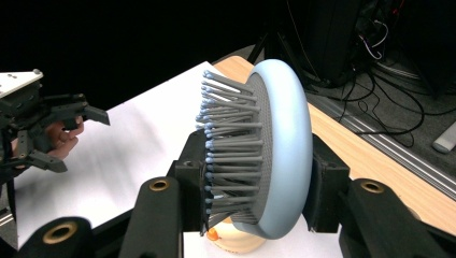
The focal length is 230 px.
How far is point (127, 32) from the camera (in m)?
0.92
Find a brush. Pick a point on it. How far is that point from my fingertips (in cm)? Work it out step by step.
Where the fingertips would meet: at (246, 142), depth ≈ 11.2 cm
Brush: at (254, 118), depth ≈ 8.8 cm
Ahead = object depth − fingertip depth = 8.8 − 11.2 = -2.4 cm
Right of the fingertips ≈ 0.1 cm
Down from the fingertips ≈ -1.0 cm
Straight-line distance = √(ahead² + right² + down²) = √((-2.4)² + 0.1² + (-1.0)²) = 2.6 cm
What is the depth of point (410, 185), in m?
0.39
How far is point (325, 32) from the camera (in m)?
1.29
